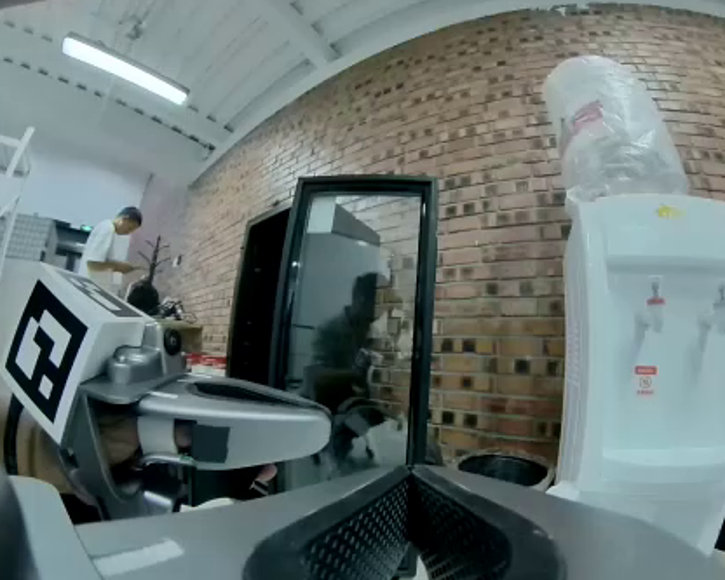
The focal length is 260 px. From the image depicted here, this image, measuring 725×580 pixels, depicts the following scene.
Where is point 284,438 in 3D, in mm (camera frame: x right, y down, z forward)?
(-45, 78, 128)

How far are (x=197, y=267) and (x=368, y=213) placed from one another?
220.7cm

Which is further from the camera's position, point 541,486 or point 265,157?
point 265,157

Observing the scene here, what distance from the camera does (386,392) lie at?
57.5cm

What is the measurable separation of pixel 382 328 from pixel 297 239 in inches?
12.44

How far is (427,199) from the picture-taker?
25.44 inches

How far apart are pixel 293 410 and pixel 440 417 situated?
765mm

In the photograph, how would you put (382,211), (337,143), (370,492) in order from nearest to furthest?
(370,492) → (382,211) → (337,143)

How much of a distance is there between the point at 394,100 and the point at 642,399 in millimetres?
1580

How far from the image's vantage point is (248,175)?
206.8 centimetres

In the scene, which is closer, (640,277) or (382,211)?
(640,277)

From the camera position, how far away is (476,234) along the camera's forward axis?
2.759ft

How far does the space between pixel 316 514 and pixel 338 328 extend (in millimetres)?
585

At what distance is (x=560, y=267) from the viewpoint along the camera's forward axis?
652 mm

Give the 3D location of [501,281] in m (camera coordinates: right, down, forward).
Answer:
(0.429, -0.038, 0.754)

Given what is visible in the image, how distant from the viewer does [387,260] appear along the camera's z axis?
661mm

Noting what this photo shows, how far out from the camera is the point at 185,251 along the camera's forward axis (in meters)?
2.644

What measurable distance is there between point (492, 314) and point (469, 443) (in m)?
0.420

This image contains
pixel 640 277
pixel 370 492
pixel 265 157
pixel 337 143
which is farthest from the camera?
pixel 265 157

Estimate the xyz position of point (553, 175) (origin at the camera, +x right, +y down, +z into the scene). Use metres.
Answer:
(0.614, -0.416, 0.726)

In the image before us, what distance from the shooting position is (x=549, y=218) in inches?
27.71

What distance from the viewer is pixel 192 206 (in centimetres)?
287.6

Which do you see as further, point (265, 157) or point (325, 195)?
point (265, 157)
